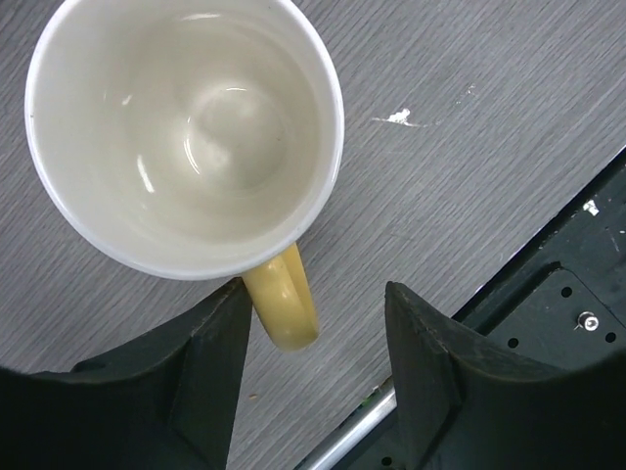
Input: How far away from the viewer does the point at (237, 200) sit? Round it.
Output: 21 cm.
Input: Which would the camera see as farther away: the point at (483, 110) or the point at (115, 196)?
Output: The point at (483, 110).
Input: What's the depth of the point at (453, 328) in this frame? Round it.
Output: 10 cm.
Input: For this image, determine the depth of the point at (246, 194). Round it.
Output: 21 cm.
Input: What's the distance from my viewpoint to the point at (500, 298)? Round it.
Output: 23 cm.
